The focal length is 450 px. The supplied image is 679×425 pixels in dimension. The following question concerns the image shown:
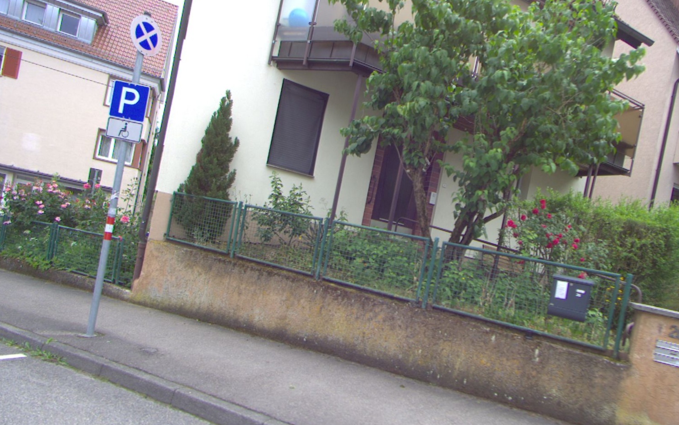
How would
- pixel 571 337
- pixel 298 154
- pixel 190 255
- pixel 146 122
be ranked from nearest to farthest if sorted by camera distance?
pixel 571 337, pixel 146 122, pixel 190 255, pixel 298 154

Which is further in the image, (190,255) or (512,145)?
(190,255)

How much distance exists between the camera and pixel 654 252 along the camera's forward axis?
6866 millimetres

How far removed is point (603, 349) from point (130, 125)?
18.6ft

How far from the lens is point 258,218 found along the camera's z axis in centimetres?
771

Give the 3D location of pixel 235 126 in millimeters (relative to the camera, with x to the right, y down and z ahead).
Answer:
(-1723, -1373, 7855)

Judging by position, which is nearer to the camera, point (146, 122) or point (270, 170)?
point (146, 122)

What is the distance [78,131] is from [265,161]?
22.4 m

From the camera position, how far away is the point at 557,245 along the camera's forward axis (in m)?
5.22

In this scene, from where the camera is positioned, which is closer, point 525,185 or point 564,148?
point 564,148

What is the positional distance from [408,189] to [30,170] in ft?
78.5

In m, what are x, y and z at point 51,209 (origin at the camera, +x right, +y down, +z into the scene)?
(-5.74, -0.03, 9.59)

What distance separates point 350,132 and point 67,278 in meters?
5.87

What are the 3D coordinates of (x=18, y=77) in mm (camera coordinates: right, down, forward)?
(-16398, -6603, 25241)

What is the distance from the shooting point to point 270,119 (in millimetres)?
8055

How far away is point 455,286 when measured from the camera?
18.4ft

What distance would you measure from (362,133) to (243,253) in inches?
97.6

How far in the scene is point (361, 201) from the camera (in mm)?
8672

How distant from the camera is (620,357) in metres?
4.06

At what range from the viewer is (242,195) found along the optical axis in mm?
7908

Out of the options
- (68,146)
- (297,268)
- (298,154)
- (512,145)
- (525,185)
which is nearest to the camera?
(512,145)

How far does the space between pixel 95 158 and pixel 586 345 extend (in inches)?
1090

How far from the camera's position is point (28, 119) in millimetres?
25404
